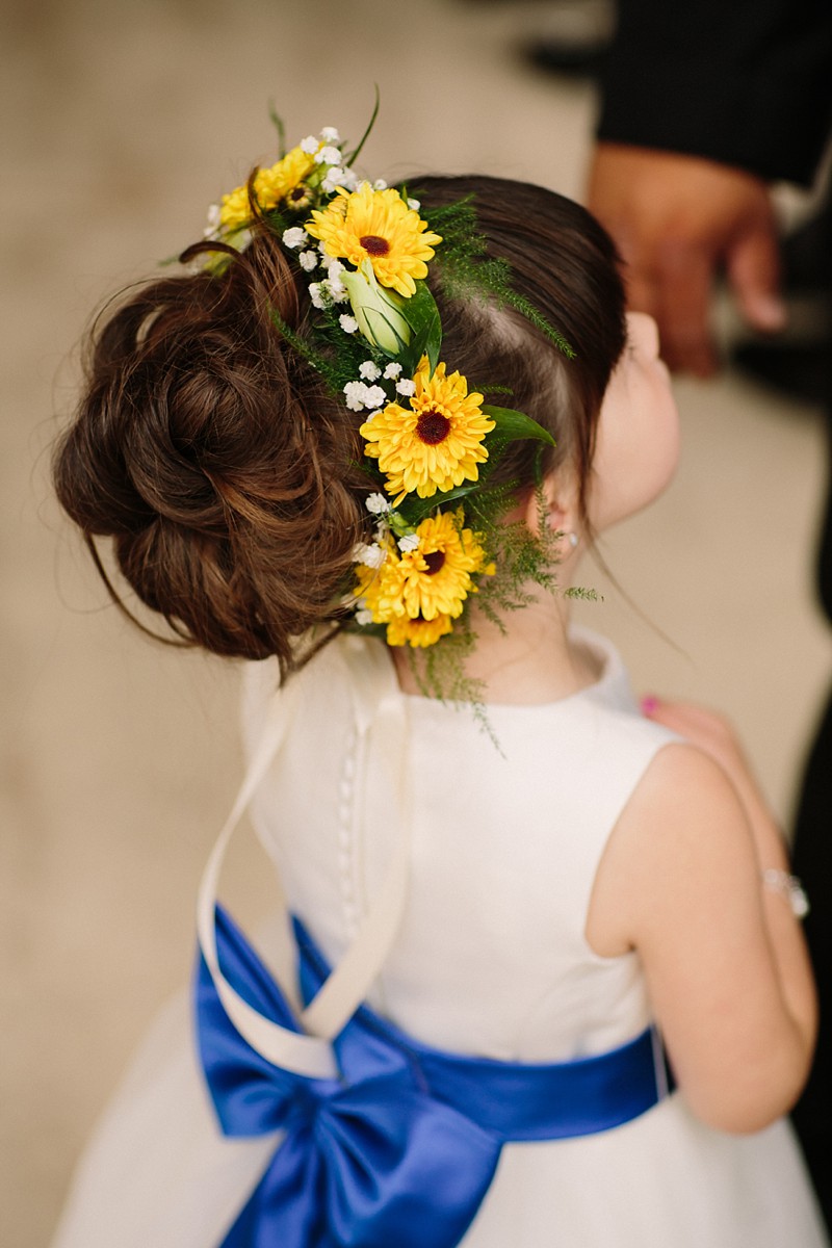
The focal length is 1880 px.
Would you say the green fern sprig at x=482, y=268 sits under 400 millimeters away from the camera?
nope
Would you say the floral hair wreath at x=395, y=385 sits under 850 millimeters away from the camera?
yep
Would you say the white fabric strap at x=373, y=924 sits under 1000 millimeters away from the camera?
yep
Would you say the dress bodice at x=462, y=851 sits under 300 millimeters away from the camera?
nope
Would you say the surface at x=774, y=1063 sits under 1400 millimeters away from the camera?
yep
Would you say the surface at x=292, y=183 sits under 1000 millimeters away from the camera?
yep
